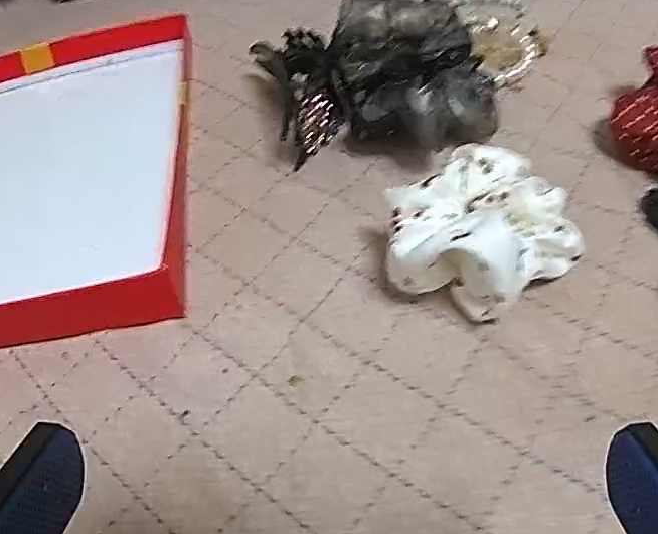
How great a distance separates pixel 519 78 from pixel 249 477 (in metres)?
0.293

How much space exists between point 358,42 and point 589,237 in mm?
158

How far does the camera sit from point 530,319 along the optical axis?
0.801 feet

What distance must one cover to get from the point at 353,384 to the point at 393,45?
0.618 ft

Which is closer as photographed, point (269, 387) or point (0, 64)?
point (269, 387)

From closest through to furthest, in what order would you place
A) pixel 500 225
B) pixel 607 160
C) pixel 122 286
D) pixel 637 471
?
pixel 637 471, pixel 500 225, pixel 122 286, pixel 607 160

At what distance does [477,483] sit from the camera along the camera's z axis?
197 mm

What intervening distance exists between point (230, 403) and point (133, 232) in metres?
0.111

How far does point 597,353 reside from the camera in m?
0.227

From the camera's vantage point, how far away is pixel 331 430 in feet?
0.719

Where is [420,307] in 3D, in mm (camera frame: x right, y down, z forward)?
(38, 17, 255)

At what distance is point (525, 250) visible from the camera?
0.235 m

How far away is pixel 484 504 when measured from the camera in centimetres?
19.1

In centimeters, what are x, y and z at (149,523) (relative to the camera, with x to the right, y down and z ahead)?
(-6.3, 9.0, 19.8)

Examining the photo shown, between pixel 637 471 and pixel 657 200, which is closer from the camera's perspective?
pixel 637 471

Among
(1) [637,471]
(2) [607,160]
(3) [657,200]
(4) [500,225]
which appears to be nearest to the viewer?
(1) [637,471]

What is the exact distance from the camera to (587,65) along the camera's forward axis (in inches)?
14.73

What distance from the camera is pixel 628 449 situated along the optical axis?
3.95 inches

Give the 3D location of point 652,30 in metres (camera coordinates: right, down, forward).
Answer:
(0.245, -0.179, 0.399)

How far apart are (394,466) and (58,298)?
15.2 cm

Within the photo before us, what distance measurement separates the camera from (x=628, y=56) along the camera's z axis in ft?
1.238

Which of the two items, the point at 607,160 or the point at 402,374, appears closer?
the point at 402,374
